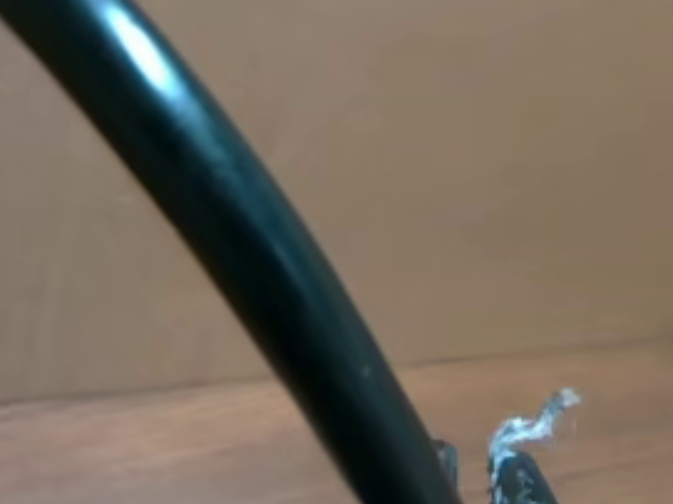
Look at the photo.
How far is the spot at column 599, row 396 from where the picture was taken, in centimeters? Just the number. 97.2
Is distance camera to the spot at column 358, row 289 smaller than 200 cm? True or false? true
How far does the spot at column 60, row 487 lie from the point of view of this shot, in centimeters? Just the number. 71.1
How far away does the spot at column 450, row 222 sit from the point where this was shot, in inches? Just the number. 31.1
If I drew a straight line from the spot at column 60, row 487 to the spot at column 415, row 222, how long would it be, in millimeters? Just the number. 370
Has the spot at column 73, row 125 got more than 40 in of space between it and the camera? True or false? false
